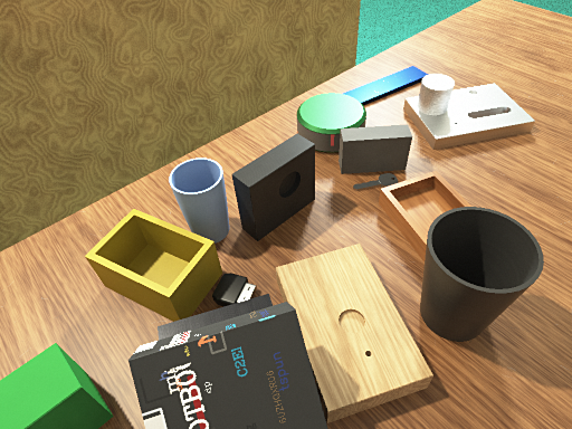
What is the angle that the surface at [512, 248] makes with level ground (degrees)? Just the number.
83

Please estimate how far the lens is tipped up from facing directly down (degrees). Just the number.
43

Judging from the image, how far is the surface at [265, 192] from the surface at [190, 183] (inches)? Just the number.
3.1

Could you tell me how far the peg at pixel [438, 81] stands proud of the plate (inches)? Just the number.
1.4

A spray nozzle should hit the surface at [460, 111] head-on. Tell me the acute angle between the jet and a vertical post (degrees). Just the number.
0

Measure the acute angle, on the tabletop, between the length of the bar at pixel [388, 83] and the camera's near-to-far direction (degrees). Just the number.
62

